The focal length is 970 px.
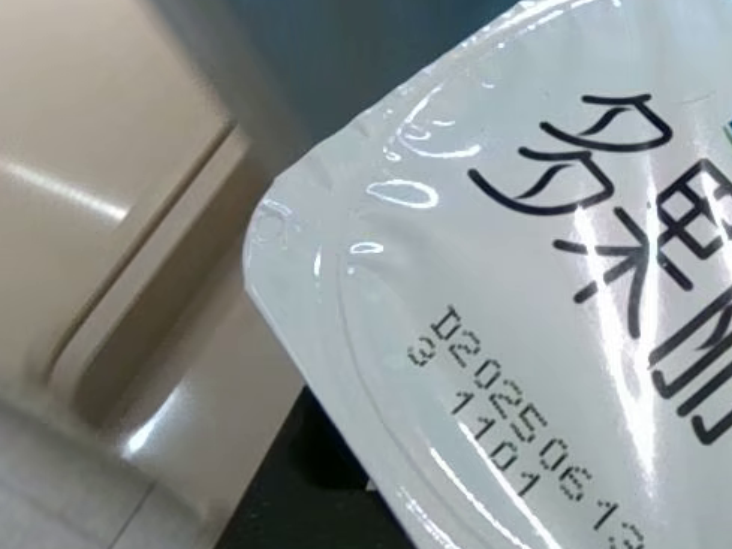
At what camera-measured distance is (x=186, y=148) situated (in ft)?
1.699

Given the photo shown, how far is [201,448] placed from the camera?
43.4 cm

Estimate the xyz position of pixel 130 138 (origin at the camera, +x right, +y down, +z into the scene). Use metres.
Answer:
(-0.116, -0.070, 0.535)

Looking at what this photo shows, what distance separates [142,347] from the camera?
451mm

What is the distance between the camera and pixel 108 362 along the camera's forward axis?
0.443 m

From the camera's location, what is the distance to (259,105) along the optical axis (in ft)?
1.109

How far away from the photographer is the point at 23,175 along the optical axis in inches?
21.46

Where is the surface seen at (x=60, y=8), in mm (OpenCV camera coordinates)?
(-171, -154, 608)

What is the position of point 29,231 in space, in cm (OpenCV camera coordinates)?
(-16.0, -2.2, 52.3)

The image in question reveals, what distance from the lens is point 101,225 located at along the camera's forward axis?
510mm

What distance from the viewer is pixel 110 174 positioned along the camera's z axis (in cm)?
52.5

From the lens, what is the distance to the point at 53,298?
0.495 m
